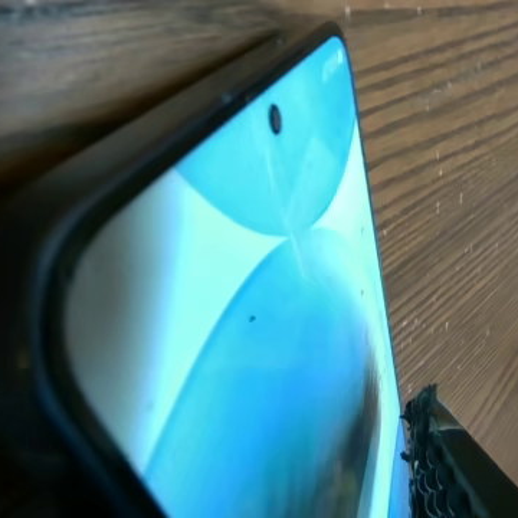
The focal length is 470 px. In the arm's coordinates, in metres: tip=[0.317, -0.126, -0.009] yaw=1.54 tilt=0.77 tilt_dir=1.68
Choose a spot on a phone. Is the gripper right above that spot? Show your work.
Phone: at (242, 331)
Where the gripper would land: (310, 425)
Gap right in the image ≈ -0.017 m
Gap up in the image ≈ 0.029 m
Image right, in the arm's axes = (cos(yaw), sin(yaw)) = (cos(1.54), sin(1.54)) = (0.031, 1.000)
Image up, in the arm's axes = (-sin(yaw), cos(yaw)) = (-1.000, 0.031)
Move = gap right × image right + gap up × image up = -0.017 × (0.031, 1.000) + 0.029 × (-1.000, 0.031) = (-0.030, -0.016) m
Target = tip + move = (0.317, -0.126) + (-0.030, -0.016) = (0.287, -0.142) m
Length of the move = √((-0.030)² + (-0.016)²) = 0.034 m
Lined up (within 0.02 m)? 0.034 ≥ 0.02, so no
